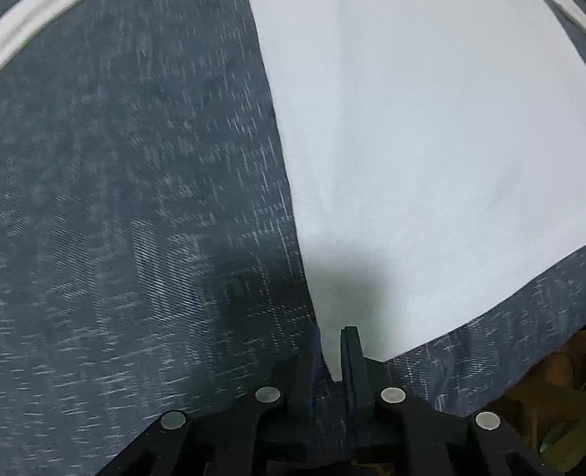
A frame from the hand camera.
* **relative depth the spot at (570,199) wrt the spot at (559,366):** -41.1 centimetres
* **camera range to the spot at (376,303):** 14.3 centimetres
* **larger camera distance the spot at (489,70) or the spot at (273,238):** The spot at (489,70)
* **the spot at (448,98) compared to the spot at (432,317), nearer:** The spot at (432,317)
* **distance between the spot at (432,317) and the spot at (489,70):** 21.3 centimetres
